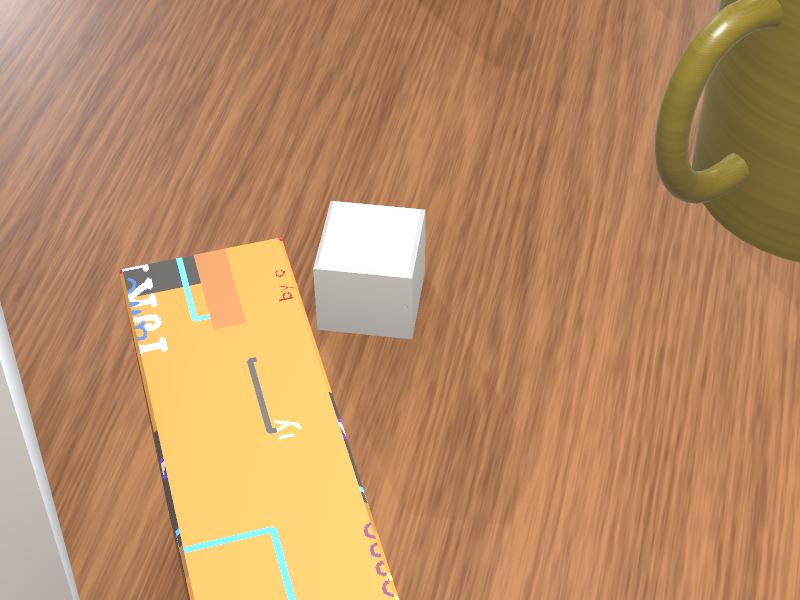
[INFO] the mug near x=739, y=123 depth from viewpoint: 46.9 centimetres
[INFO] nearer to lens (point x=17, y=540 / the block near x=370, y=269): point x=17, y=540
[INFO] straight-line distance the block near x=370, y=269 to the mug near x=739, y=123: 12.4 centimetres
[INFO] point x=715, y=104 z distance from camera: 48.0 centimetres
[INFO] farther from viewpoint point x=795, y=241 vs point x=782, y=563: point x=795, y=241
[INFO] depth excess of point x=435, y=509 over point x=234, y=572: 12.4 centimetres
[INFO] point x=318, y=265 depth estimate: 44.8 centimetres
